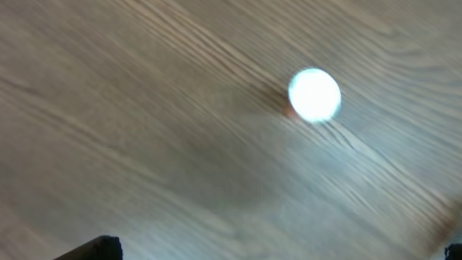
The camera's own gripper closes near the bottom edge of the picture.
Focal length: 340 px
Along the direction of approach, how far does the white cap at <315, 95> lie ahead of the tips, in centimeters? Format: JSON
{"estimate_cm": 15.3}
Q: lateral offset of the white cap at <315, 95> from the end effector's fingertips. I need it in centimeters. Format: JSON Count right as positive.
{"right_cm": 2.4}
